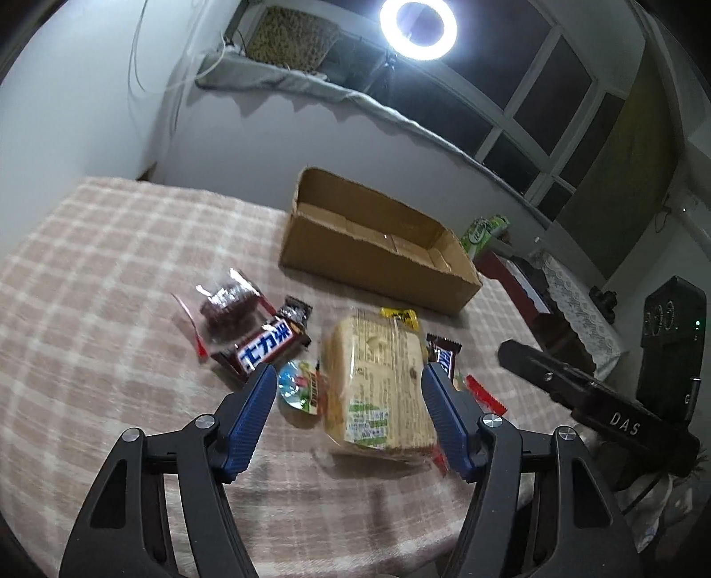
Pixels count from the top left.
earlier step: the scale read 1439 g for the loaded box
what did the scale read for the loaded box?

the scale read 1439 g.

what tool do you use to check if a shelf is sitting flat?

a spirit level

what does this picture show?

a robot-style gripper reaching toward wrapped snacks on a checked tablecloth, with an open cardboard box behind them.

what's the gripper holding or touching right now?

a clear-wrapped pack of pale, cracker-like food, between its fingers

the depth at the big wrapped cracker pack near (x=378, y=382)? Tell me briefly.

It's roughly 181 mm from the lens.

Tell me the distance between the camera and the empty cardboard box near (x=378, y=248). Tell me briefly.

273 mm or so.

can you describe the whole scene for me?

a table with a pink and white checked cloth has several wrapped snacks scattered on it, with an open brown cardboard box behind them. a two-jaw gripper with blue pads reaches in from the bottom, and a black arm marked das is on the right. behind the table there's a pale wall, dark windows and a glowing ring light.

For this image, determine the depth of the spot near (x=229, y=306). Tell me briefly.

It's roughly 192 mm from the lens.

